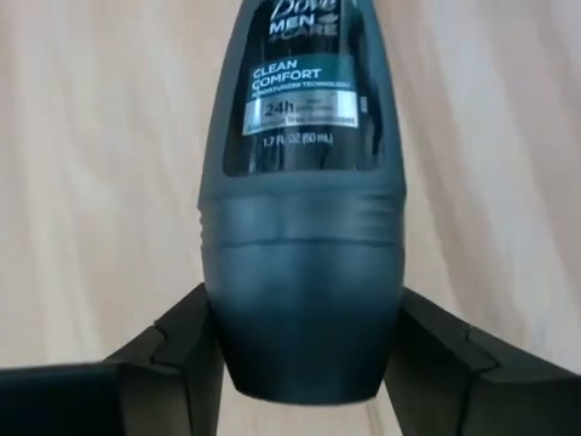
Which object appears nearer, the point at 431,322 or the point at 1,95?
the point at 431,322

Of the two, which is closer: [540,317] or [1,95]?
[540,317]

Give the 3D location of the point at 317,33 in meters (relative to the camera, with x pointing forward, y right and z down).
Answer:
(0.079, 0.005, -0.037)

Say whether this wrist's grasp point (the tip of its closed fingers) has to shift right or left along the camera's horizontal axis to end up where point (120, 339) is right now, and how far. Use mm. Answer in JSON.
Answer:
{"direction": "left", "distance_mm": 78}

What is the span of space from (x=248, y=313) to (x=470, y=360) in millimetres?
39

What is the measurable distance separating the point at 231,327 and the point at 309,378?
1.8 centimetres

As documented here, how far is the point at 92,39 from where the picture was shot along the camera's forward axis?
0.191 metres

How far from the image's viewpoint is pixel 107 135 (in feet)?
0.601

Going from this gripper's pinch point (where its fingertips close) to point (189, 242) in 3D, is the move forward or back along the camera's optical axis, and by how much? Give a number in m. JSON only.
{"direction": "forward", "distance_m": 0.064}

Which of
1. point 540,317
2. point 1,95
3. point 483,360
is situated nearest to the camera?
point 483,360

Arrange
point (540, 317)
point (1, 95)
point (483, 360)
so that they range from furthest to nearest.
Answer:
point (1, 95) → point (540, 317) → point (483, 360)

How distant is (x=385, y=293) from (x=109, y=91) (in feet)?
0.562

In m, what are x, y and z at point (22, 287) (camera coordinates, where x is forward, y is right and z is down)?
(0.174, -0.126, 0.033)

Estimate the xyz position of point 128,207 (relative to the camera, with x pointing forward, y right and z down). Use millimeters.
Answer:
(177, -75, -5)

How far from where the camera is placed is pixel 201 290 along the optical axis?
93mm

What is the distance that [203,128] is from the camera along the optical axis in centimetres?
18.1

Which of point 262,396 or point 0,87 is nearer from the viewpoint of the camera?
point 262,396

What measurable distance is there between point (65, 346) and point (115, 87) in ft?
0.408

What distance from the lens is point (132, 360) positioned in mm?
60

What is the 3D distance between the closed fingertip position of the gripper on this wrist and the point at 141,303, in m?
0.094

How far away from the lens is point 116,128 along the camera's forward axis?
0.183 m

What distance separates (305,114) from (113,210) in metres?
0.134

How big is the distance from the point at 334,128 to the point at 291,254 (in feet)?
0.083

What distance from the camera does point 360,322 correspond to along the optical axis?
7.6cm

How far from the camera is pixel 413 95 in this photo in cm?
17.8

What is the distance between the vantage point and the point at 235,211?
0.252 ft

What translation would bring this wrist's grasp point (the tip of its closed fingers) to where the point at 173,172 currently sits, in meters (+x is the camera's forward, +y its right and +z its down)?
(0.069, -0.057, -0.041)
